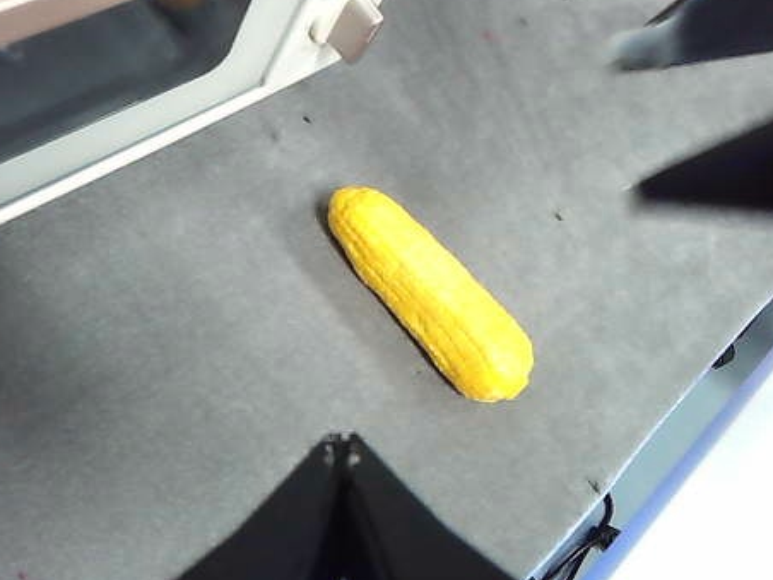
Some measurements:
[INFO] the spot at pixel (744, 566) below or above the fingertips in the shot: Below
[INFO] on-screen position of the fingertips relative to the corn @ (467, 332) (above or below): Below
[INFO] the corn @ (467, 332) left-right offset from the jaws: Right by 2.3 in
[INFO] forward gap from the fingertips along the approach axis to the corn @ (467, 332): 9.4 in
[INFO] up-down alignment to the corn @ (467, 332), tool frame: Down by 2.8 in
